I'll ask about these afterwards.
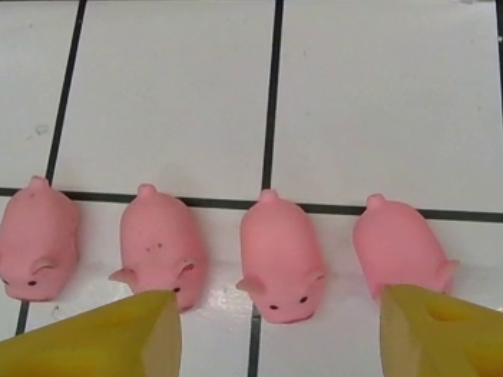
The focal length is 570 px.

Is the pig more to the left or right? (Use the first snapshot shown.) left
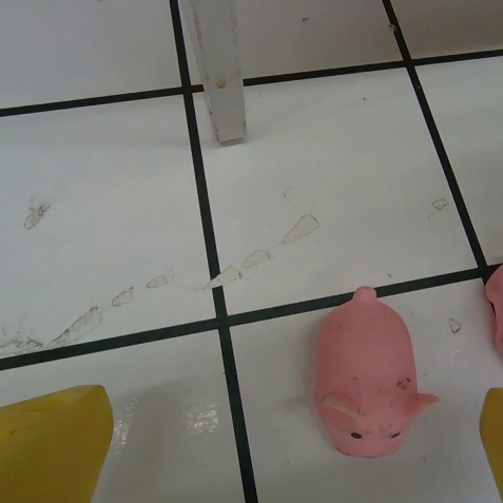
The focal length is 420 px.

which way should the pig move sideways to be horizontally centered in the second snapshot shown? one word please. left
